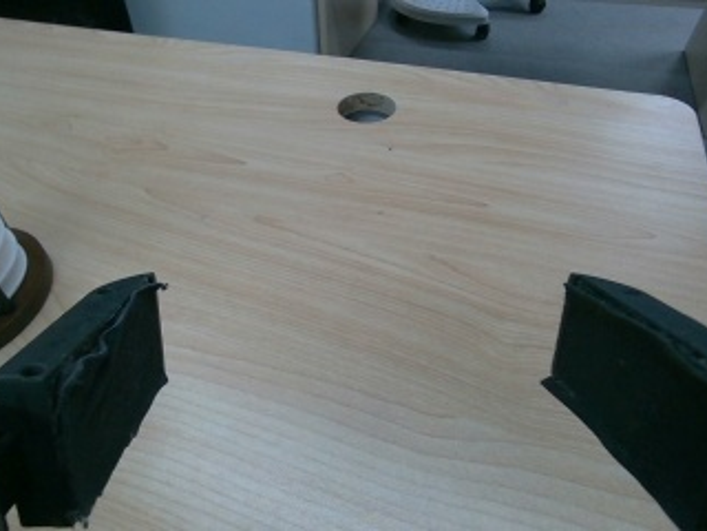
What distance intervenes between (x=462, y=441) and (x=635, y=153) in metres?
0.26

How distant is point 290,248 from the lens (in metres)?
0.29

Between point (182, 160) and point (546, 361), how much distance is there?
0.28 meters

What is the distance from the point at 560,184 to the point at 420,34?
1.77 m

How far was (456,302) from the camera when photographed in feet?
0.87

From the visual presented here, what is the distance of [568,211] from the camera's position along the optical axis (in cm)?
31.4

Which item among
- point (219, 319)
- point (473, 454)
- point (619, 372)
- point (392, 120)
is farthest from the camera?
point (392, 120)

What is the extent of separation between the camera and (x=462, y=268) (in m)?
0.28

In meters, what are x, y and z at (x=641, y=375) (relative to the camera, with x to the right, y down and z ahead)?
(0.043, 0.017, 0.076)

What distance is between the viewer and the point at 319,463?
0.21 metres

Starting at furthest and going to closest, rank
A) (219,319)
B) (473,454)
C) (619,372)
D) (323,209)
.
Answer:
(323,209) → (219,319) → (473,454) → (619,372)

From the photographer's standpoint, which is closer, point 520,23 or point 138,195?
point 138,195

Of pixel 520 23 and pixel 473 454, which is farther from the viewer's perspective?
pixel 520 23

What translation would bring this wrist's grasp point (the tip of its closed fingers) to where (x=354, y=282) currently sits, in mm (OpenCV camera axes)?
(0, 3, 162)

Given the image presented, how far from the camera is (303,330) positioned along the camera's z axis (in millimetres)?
252

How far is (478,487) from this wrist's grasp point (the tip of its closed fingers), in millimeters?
132

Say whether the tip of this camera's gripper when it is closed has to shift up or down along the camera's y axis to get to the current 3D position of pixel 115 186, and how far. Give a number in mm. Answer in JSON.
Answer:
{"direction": "up", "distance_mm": 64}

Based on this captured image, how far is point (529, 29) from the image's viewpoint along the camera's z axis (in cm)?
189.4

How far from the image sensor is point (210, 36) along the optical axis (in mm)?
1579

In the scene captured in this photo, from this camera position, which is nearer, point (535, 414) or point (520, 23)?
point (535, 414)

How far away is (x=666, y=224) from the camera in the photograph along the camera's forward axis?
0.31m

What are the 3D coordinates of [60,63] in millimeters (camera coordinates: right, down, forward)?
(-311, -215, 483)

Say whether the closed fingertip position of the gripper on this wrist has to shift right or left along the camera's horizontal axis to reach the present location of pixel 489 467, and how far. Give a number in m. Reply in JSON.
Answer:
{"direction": "right", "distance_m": 0.057}

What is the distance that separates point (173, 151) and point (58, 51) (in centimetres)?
27.2

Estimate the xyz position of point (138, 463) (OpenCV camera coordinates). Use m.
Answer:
(-0.096, 0.088, 0.205)

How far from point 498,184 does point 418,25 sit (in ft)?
6.08

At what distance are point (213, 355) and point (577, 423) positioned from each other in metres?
0.17
